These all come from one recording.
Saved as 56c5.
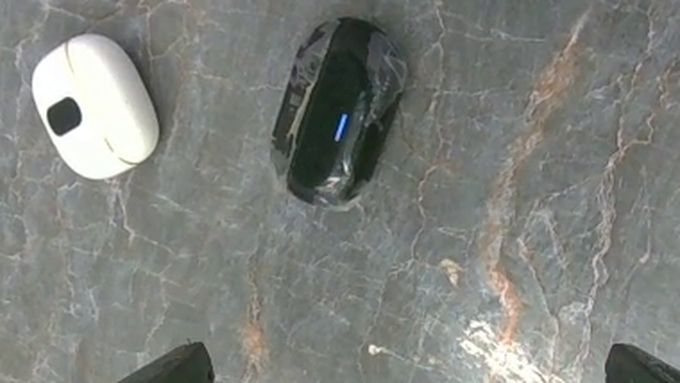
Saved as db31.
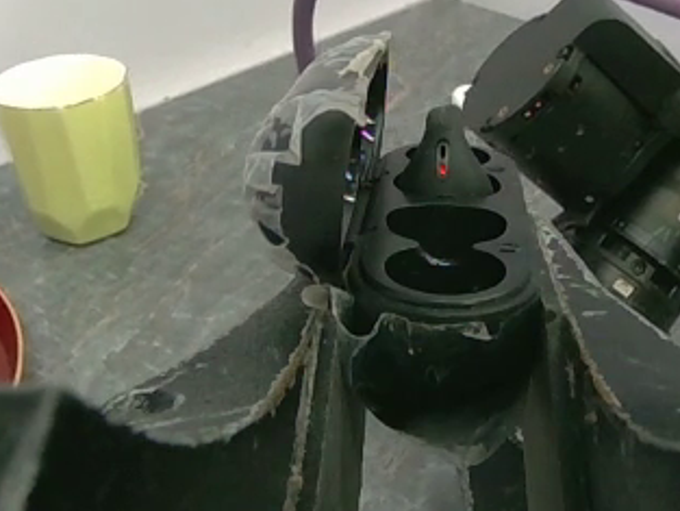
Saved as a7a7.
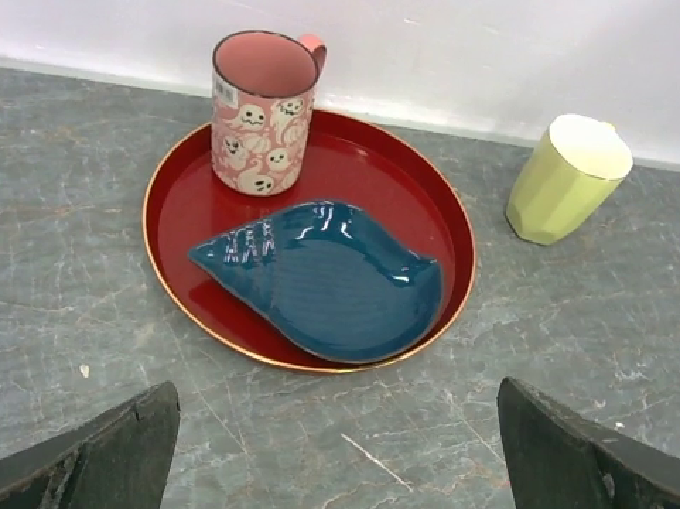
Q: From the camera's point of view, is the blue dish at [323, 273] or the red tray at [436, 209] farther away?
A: the red tray
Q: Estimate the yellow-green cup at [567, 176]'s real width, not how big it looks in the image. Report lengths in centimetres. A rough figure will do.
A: 8 centimeters
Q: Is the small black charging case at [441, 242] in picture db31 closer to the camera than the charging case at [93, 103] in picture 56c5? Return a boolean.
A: true
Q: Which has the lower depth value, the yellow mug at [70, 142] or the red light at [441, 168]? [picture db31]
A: the red light
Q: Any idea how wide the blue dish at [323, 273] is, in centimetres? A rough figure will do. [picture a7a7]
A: 17 centimeters
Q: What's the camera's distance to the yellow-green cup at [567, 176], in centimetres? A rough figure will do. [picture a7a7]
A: 49 centimeters
